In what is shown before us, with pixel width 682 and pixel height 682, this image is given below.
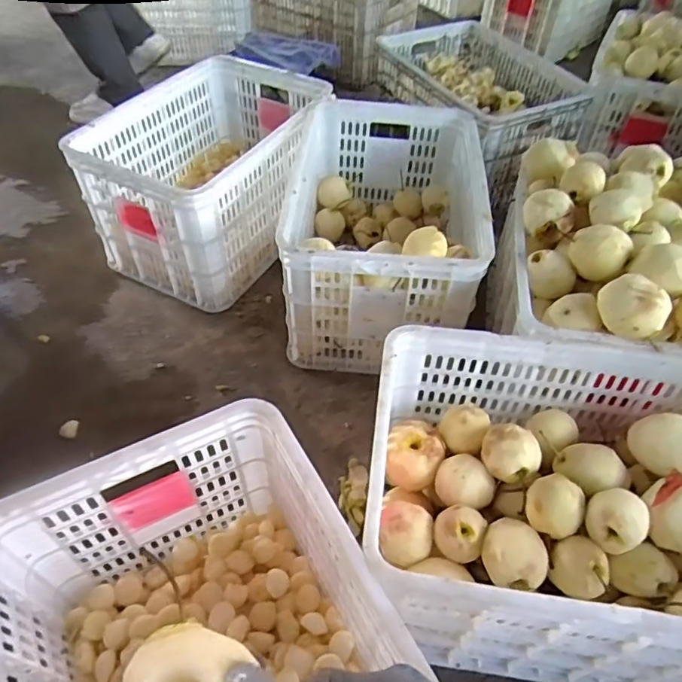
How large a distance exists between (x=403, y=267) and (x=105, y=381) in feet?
1.948

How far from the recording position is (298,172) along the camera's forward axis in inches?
40.32

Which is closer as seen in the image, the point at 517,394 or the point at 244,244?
the point at 517,394

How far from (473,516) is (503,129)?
36.83 inches

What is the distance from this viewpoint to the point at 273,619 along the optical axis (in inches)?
27.89

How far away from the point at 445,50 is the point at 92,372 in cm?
130.0

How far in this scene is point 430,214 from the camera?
1.283 metres

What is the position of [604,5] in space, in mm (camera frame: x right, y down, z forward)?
(1042, -1329, 2161)

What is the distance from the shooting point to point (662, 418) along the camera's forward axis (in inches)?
28.30

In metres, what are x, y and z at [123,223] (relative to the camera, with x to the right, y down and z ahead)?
(-0.452, -0.243, 1.134)

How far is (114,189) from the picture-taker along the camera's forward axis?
1107 millimetres

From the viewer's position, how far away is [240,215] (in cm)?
111.6

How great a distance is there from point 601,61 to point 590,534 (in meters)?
1.329

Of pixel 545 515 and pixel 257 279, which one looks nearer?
pixel 545 515

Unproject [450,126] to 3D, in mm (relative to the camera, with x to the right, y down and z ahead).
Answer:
(244, -476, 1213)

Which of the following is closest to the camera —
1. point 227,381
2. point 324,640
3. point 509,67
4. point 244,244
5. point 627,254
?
point 324,640

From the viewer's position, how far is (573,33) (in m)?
2.178

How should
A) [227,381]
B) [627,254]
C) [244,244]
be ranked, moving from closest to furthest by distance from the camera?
[627,254], [227,381], [244,244]

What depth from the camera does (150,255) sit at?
1153 millimetres

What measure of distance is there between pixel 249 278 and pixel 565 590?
0.857m

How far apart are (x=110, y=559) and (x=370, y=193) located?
94.8 cm

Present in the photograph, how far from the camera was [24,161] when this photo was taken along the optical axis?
157.4 cm

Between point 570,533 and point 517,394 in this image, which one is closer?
point 570,533
